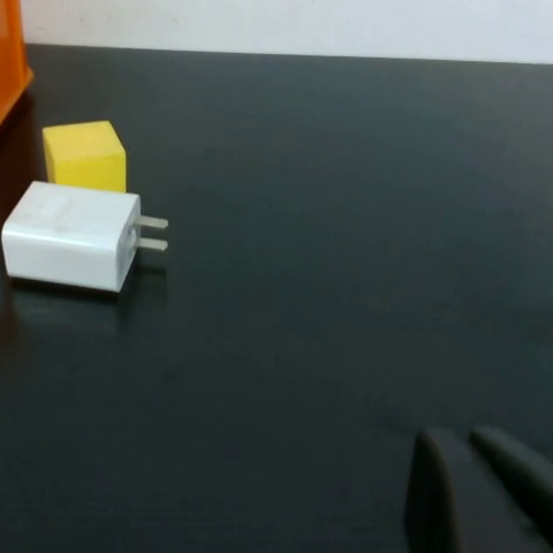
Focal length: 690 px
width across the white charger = 4.7 centimeters
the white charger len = 8.0 centimeters
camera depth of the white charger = 30.2 centimeters
